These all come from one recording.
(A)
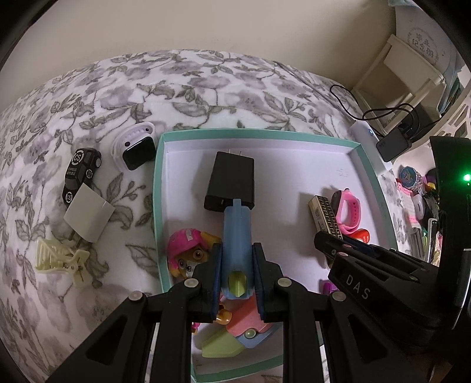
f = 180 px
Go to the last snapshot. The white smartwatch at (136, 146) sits 151 mm from the camera.
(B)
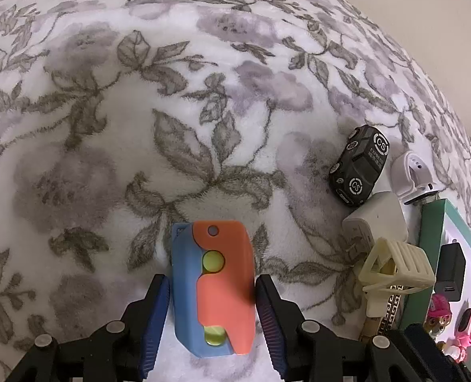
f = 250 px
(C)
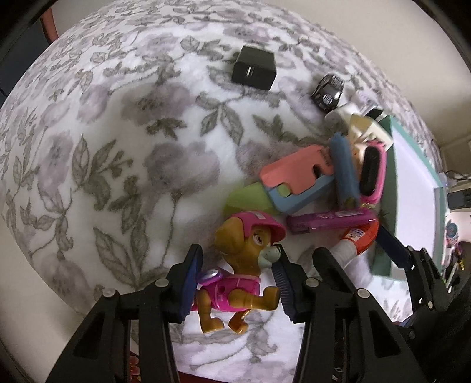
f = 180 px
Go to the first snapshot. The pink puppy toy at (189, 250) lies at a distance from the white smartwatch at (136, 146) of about 112 mm.
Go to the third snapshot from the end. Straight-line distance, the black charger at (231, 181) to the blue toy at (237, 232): 54 mm.
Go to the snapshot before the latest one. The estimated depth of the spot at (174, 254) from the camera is 111 mm.
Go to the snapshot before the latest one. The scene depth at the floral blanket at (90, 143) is 127 mm.
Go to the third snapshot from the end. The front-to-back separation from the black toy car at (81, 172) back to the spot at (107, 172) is 27 mm.
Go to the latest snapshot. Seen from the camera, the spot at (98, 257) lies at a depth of 113 mm.
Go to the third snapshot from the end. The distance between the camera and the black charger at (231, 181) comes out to 156 mm.
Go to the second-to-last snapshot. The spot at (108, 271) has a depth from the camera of 112 mm.
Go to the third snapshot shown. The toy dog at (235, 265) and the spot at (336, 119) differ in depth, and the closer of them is the toy dog at (235, 265).
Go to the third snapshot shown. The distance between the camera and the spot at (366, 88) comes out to 215 mm.
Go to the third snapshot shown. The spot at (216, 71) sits 160 mm from the camera.
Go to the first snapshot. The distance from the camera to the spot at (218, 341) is 117 mm.
